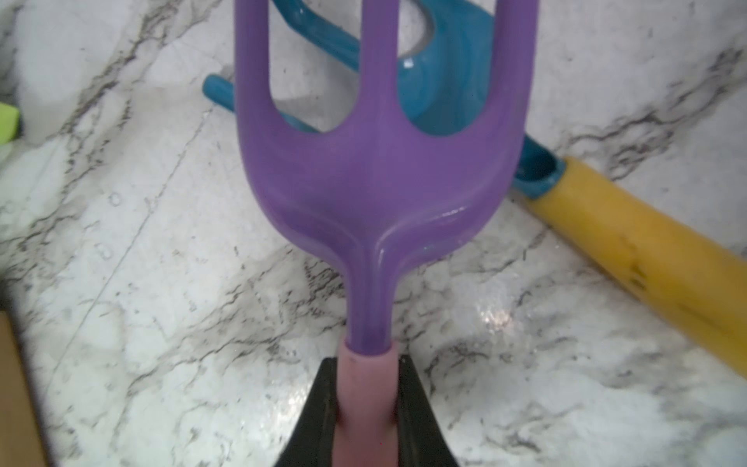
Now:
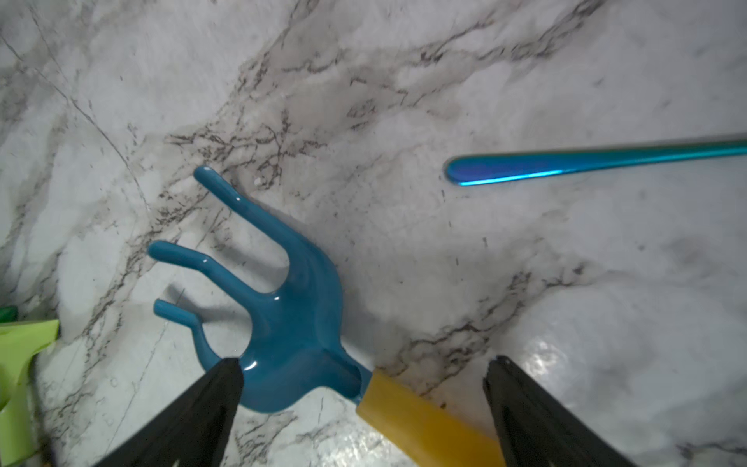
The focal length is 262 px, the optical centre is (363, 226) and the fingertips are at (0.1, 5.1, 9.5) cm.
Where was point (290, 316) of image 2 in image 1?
[433, 90]
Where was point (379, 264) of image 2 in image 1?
[543, 34]
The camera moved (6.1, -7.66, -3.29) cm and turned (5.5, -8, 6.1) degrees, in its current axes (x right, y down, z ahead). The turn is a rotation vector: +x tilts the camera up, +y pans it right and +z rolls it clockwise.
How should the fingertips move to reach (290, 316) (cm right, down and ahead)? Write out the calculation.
Same point in image 1: (433, 90)
Lens distortion: small
With the camera's turn undone = (433, 90) rotated by (-5.5, 8, -6.1) degrees = (456, 107)
Shift in y = 107 - 316 = -209 px
Pixels from centre = 107 - 226 = -119 px
Depth = (focal length * move down - pixels from centre * move ahead) / shift = (262 * (-7.66) - (-119) * (-3.29)) / (-209) = (-2006.92 - 391.51) / (-209) = -2398.43 / (-209) = 11.5 cm
Right of the camera: about -3.2 cm
Down from the camera: about 3.7 cm
Offset = (right, down, depth) - fingertips = (-3.2, 3.7, 11.5) - (0.1, 5.1, 9.5) = (-3.3, -1.4, 2.0) cm
Would closing now pinch that exact spot? no
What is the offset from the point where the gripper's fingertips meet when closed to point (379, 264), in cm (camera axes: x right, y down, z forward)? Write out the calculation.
Same point in image 1: (543, 34)
Lens distortion: small
With the camera's turn undone = (543, 34) rotated by (-5.5, 8, -6.1) degrees = (565, 33)
Shift in y = 33 - 264 = -231 px
Pixels from centre = 33 - 226 = -193 px
Depth = (focal length * move down - pixels from centre * move ahead) / shift = (262 * (-7.66) - (-193) * (-3.29)) / (-231) = (-2006.92 - 634.97) / (-231) = -2641.89 / (-231) = 11.4 cm
Right of the camera: about 0.7 cm
Down from the camera: about 1.5 cm
Offset = (right, down, depth) - fingertips = (0.7, 1.5, 11.4) - (0.1, 5.1, 9.5) = (0.6, -3.6, 1.9) cm
Would closing now pinch that exact spot? no
